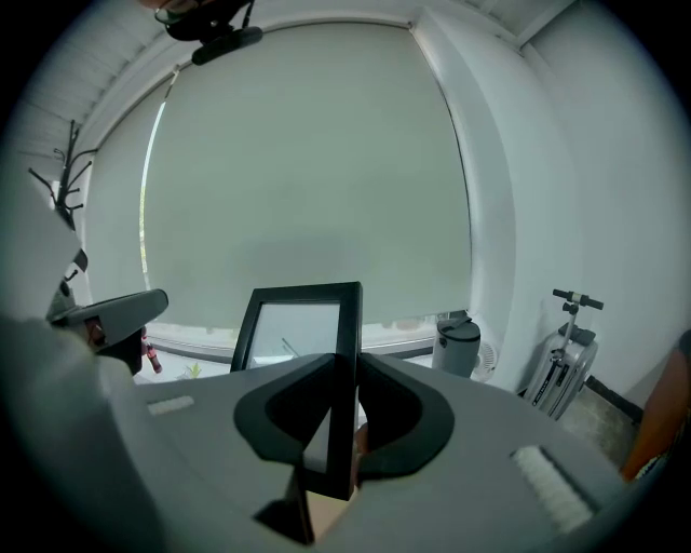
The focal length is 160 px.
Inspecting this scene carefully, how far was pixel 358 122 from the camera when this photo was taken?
512 millimetres

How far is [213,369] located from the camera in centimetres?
69.7

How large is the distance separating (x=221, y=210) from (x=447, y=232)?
93.2 centimetres

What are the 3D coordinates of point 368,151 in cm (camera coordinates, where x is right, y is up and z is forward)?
(8.4, 47.1, 53.5)

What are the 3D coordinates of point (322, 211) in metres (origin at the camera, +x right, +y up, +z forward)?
(-0.089, 0.232, 0.567)

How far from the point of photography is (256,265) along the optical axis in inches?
23.16

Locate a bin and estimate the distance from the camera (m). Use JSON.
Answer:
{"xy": [457, 344], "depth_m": 0.490}

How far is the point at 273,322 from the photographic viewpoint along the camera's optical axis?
0.128 metres

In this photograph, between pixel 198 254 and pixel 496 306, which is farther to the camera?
pixel 198 254

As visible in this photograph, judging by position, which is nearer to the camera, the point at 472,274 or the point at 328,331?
the point at 328,331

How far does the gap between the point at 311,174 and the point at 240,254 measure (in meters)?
0.416

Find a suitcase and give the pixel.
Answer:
(567, 363)

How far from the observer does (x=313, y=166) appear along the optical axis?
540 millimetres

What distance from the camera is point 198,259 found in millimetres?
581

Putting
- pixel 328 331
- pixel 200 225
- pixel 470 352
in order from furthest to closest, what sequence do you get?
pixel 200 225 → pixel 470 352 → pixel 328 331

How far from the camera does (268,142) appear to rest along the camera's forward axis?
1.688 ft

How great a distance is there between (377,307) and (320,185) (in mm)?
511

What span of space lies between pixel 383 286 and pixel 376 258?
11.2 cm

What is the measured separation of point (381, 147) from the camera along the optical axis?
1.746 feet
